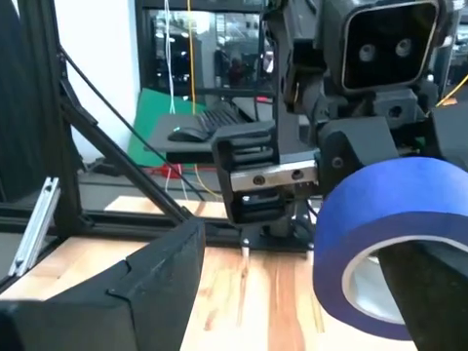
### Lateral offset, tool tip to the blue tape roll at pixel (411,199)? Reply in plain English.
Compared with the fingertips, the blue tape roll at pixel (411,199) sits off to the side by 28 millimeters to the right.

